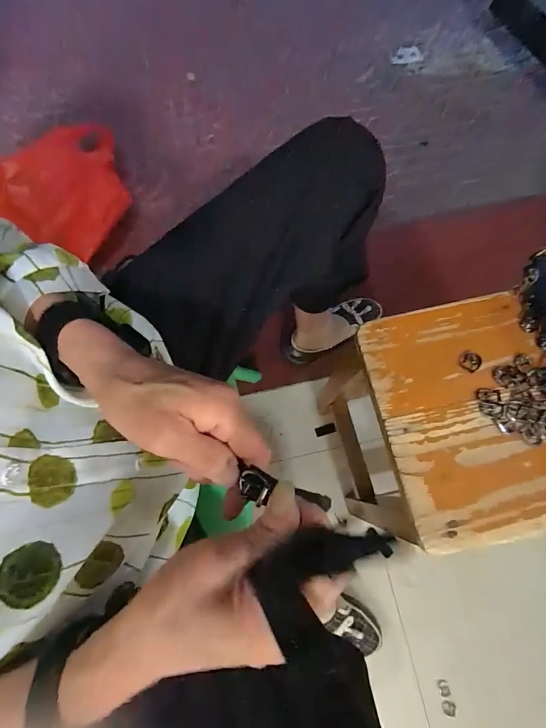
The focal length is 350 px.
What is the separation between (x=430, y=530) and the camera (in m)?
0.310

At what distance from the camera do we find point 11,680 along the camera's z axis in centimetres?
21.1

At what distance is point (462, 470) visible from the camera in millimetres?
322

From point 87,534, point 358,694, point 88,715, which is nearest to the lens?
point 88,715

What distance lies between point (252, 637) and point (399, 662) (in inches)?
26.09

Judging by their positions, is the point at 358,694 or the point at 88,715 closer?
the point at 88,715

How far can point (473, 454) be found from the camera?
32.6cm

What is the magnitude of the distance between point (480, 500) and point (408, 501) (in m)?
0.062

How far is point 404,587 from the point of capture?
645 millimetres

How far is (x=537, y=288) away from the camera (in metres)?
0.356

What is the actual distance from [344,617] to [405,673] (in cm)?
18.1

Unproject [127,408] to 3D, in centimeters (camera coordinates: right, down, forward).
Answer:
(-8.4, 2.5, 20.4)

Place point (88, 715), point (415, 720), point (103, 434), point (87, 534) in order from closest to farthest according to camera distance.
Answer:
1. point (88, 715)
2. point (87, 534)
3. point (103, 434)
4. point (415, 720)

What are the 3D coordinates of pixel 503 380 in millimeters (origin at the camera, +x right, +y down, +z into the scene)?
(223, 16, 343)

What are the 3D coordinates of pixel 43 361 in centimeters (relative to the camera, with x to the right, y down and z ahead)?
(-15.1, -0.2, 23.3)

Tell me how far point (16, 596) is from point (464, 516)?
1.074 ft

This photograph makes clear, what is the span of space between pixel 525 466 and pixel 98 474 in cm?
36.0

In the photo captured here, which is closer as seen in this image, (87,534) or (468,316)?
(87,534)

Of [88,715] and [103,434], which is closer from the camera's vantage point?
[88,715]

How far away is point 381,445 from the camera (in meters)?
0.692

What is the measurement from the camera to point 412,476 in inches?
12.65

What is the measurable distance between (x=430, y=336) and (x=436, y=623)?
0.563m

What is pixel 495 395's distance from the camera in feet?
1.111
